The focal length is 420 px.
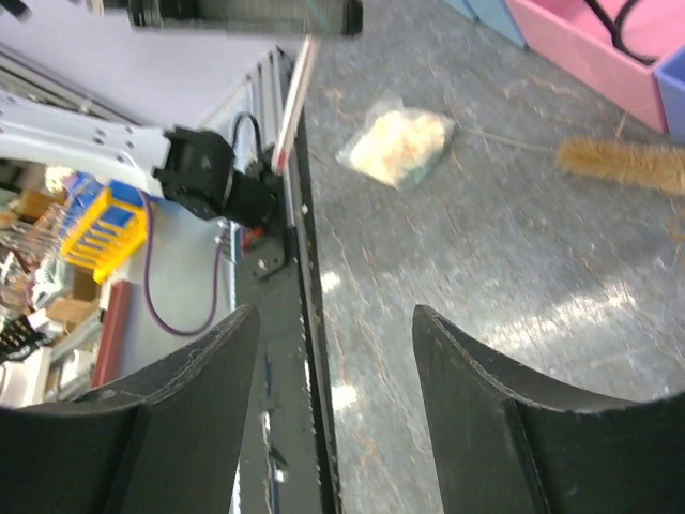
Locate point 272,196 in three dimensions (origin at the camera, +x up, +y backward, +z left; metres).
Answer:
(0.079, -0.538, 0.087)

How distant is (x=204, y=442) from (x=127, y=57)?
2.469 feet

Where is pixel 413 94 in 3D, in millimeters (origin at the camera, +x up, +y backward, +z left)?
(174, -446, -78)

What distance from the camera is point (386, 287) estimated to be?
0.394 meters

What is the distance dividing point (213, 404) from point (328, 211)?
397 millimetres

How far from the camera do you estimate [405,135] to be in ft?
1.284

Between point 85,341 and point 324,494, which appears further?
point 85,341

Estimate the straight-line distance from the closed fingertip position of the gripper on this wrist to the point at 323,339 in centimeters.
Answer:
28.8

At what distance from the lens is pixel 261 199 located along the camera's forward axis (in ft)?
1.709

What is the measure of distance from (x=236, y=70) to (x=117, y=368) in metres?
0.561

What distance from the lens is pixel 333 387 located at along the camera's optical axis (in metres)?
0.402

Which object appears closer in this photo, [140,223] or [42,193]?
[140,223]

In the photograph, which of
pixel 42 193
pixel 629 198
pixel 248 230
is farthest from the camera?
pixel 42 193

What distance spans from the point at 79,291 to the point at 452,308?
7.813ft

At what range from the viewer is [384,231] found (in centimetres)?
41.7

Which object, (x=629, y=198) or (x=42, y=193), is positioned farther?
(x=42, y=193)

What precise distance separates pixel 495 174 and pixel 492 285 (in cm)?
9.7

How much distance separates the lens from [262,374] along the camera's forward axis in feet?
1.536

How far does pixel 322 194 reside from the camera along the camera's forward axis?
1.640 ft

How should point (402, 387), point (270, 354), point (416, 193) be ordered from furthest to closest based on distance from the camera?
point (270, 354), point (416, 193), point (402, 387)

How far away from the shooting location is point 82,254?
869 millimetres

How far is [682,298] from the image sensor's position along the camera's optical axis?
245 millimetres

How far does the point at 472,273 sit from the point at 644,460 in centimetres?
30.7

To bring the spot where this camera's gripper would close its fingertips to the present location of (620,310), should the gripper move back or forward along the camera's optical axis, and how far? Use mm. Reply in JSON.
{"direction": "forward", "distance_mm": 115}

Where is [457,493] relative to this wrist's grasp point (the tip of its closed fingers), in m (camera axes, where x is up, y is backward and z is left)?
(-0.034, 0.053, -0.029)

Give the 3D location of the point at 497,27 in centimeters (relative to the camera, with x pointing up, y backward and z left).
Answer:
(21.1, -38.0, -14.4)

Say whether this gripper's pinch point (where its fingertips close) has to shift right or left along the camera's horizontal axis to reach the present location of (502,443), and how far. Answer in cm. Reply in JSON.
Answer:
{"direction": "right", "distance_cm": 2.9}
